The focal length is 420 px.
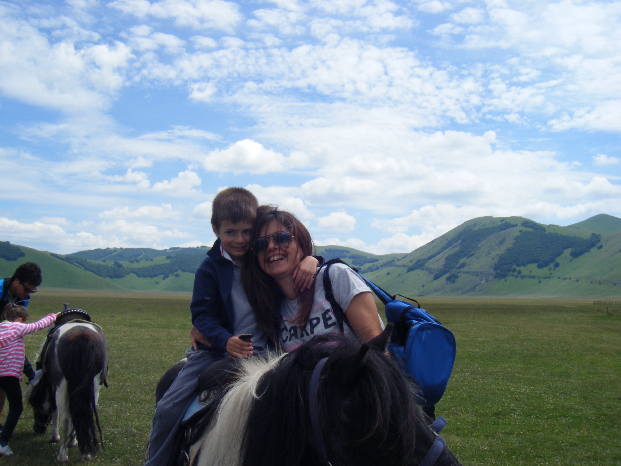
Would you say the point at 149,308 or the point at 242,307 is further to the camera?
the point at 149,308

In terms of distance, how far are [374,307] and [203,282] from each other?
1.23 m

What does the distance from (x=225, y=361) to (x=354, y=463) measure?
44.2 inches

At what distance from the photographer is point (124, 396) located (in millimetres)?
10489

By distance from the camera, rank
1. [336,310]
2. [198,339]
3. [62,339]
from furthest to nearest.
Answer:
[62,339], [198,339], [336,310]

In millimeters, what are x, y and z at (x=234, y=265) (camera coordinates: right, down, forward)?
(-545, 235, 2992)

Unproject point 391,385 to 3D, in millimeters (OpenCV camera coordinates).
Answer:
(299, 562, 1543)

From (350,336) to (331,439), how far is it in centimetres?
59

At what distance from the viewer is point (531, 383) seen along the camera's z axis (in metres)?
12.6

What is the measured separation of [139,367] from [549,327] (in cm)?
2746

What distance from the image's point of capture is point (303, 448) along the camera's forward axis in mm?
1574

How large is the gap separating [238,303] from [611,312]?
49683 mm

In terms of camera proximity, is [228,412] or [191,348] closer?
[228,412]

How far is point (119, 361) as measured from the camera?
1513 cm

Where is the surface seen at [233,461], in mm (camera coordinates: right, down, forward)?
(-327, 975, 1789)

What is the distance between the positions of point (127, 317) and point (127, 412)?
29.1 meters

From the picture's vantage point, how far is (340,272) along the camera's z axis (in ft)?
8.29

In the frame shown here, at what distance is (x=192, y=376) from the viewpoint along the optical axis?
2.79 metres

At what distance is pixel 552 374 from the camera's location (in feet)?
45.7

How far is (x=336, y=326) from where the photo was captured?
2.46 meters

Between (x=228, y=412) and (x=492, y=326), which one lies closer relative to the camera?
(x=228, y=412)

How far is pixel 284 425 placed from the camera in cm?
164

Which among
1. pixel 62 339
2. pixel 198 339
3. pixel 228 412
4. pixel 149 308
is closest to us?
pixel 228 412
